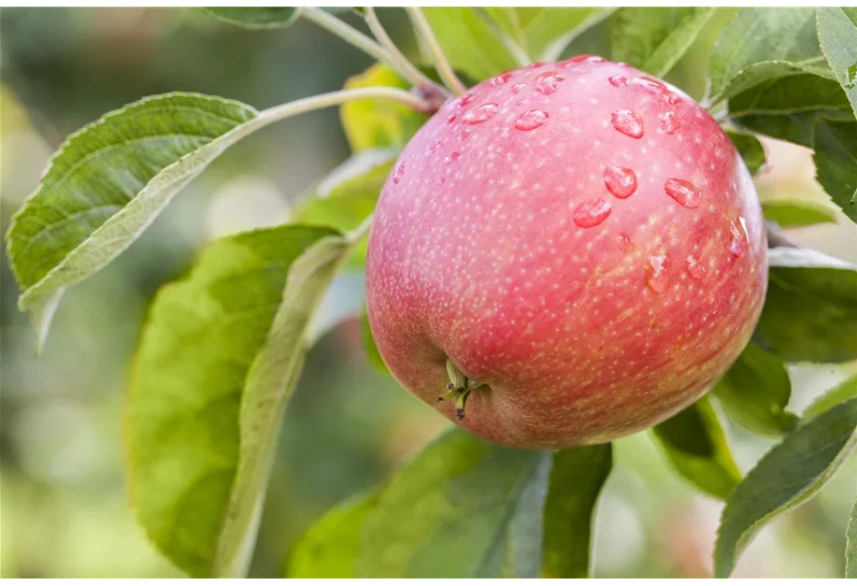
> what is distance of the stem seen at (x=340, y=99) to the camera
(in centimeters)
About 26.3 centimetres.
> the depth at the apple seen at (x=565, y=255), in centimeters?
It's about 22.1 centimetres away.
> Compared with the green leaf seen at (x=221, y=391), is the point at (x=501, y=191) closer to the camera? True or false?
True.
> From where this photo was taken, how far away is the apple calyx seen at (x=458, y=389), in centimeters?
Around 23.5 centimetres.
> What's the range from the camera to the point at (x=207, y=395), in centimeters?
I'd estimate 29.9 centimetres.
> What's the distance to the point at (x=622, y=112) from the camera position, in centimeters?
23.2 centimetres, roughly.
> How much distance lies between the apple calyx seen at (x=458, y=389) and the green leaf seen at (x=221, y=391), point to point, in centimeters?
Estimated: 8.2 centimetres.
